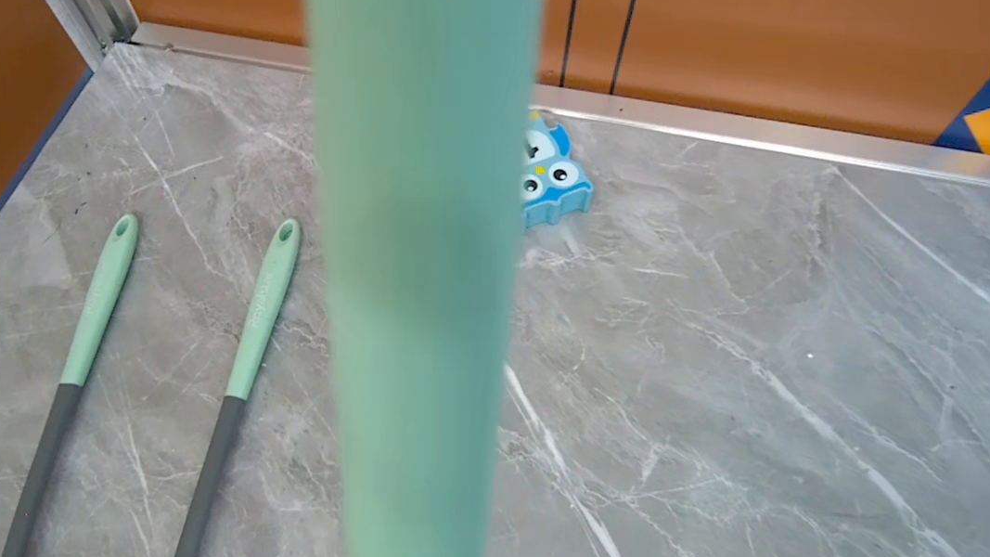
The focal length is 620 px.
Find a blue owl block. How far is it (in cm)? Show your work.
Location: (558, 188)
Endpoints: (553, 126), (558, 219)
Apparent size = √((558 - 553)² + (219 - 126)²) = 93 px
True size ≈ 5.8 cm
Distance = focal length × true size / apparent size = 620 × 5.8 / 93 = 38.7 cm
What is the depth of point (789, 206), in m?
0.366
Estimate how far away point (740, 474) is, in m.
0.301
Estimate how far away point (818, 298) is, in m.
0.338
